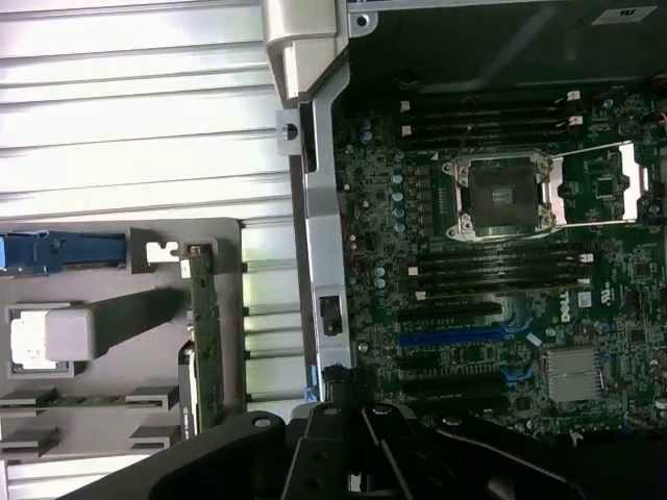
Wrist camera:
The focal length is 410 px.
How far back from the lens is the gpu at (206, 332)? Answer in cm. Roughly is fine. 31 cm
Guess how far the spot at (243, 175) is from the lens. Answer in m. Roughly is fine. 0.37 m
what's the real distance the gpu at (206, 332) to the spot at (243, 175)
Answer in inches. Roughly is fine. 6 in
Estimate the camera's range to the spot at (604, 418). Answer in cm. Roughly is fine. 36 cm
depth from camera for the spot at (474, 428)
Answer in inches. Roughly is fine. 4 in
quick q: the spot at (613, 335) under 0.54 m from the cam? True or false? true
